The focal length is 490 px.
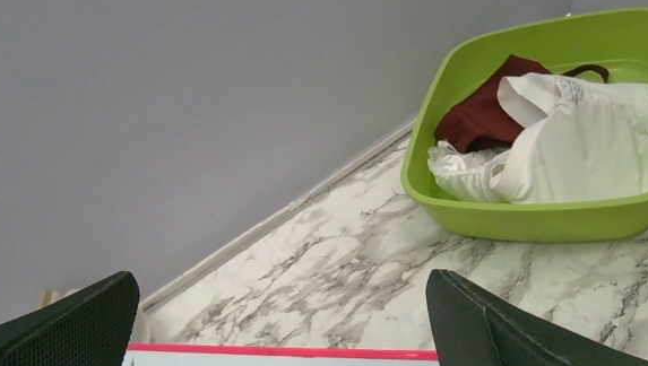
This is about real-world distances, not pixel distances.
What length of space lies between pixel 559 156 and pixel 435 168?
0.135 meters

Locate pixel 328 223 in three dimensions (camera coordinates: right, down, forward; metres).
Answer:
(0.006, 0.056, 0.677)

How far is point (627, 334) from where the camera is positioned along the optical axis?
42.3 centimetres

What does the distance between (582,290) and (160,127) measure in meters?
0.510

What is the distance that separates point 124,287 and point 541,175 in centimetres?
44.7

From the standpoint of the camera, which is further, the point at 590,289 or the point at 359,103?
the point at 359,103

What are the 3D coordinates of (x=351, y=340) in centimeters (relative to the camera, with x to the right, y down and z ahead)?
(2.9, 17.0, 52.0)

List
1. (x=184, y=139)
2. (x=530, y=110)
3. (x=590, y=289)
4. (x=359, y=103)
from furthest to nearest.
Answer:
1. (x=359, y=103)
2. (x=184, y=139)
3. (x=530, y=110)
4. (x=590, y=289)

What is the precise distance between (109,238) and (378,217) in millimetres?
363

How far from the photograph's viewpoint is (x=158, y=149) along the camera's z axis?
631 millimetres

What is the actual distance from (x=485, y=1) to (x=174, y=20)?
47.0 centimetres

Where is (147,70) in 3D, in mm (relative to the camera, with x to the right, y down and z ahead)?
(-211, -134, 589)

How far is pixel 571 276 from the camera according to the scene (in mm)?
484

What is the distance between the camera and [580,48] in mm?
694

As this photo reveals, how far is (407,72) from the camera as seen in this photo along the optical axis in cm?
76.0

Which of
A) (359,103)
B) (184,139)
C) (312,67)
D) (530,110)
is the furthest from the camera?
(359,103)

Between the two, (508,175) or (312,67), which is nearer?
(508,175)

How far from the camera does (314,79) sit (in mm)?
694

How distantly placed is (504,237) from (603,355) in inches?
18.70

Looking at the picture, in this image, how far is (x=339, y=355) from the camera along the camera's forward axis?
317 millimetres

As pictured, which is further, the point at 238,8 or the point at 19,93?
the point at 238,8

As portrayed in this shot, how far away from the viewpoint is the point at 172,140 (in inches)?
25.00

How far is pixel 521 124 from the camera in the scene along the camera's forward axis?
60.8 cm
